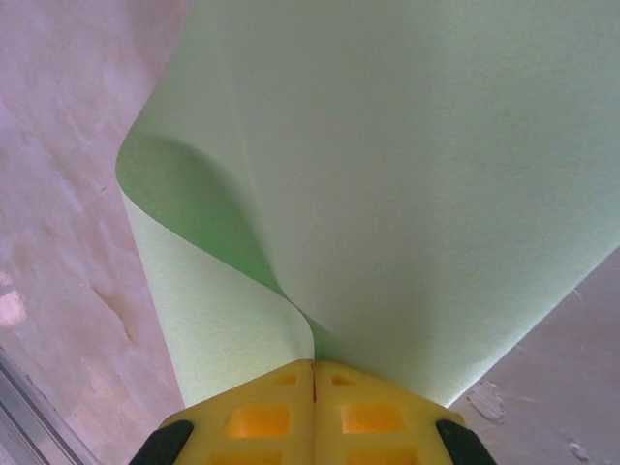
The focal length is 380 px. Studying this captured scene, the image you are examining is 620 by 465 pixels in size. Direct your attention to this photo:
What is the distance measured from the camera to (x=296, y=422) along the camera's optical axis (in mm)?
63

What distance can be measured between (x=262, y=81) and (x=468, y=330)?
0.067 metres

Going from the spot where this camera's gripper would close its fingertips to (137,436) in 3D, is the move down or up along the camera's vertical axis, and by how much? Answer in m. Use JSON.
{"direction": "down", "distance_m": 0.041}

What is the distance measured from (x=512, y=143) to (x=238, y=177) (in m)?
0.059

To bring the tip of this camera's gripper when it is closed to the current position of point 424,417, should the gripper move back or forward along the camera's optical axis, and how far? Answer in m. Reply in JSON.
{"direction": "back", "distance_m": 0.029}

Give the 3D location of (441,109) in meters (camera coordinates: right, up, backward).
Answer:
(0.023, 0.022, -0.067)

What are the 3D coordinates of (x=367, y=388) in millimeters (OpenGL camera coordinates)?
(11, -30, -75)

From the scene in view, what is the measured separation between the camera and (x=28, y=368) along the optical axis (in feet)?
0.590

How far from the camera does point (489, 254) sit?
0.068 metres

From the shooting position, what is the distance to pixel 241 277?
99 mm

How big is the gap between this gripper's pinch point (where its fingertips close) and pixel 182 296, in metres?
0.046

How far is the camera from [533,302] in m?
0.067

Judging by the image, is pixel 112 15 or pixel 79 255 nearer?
pixel 112 15

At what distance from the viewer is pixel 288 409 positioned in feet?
0.224

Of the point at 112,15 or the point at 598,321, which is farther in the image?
the point at 112,15

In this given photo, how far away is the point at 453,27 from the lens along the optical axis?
0.207ft

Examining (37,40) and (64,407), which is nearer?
(37,40)

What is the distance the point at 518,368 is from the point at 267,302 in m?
0.057

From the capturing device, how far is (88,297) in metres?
0.139

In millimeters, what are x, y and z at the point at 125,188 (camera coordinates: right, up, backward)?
(-55, 14, -114)

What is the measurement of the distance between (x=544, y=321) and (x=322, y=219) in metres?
0.046

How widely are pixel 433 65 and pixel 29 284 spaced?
0.176 meters

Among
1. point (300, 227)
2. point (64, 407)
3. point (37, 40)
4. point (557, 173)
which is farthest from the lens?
point (64, 407)

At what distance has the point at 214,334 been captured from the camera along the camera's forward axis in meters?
0.109

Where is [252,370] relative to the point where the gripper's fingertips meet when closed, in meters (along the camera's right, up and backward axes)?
(-0.016, -0.001, -0.011)

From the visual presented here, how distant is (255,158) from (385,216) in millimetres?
33

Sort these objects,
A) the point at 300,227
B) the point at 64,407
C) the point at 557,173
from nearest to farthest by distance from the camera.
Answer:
the point at 557,173, the point at 300,227, the point at 64,407
